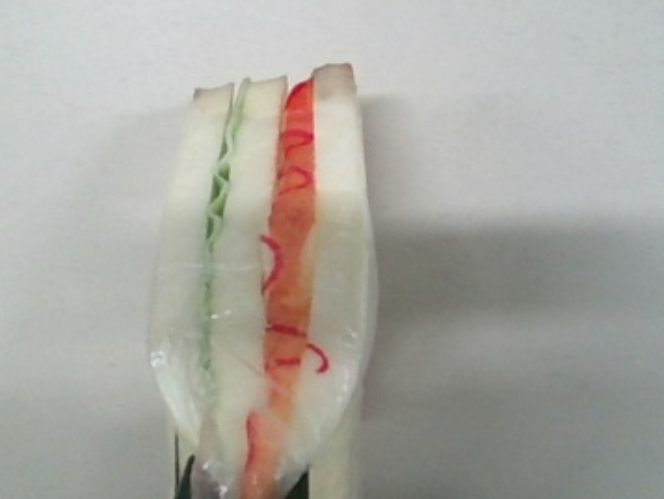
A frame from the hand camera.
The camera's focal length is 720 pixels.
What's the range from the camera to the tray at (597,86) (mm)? 235 mm.
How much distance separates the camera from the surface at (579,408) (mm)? 257 mm.
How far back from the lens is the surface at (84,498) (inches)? 10.4 in.
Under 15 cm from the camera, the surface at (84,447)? No.
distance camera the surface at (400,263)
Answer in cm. 24.6 cm.
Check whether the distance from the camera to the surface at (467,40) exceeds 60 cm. No.
